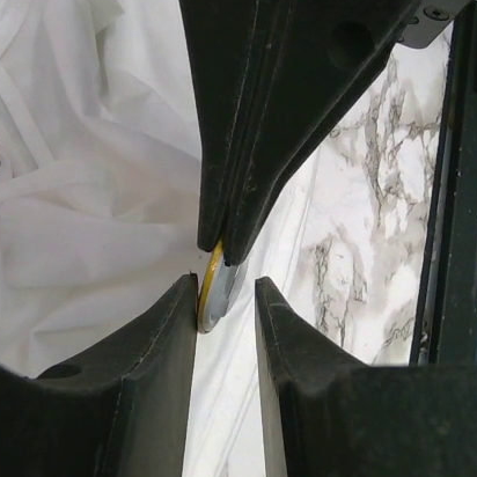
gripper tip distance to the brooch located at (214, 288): 0.015 metres
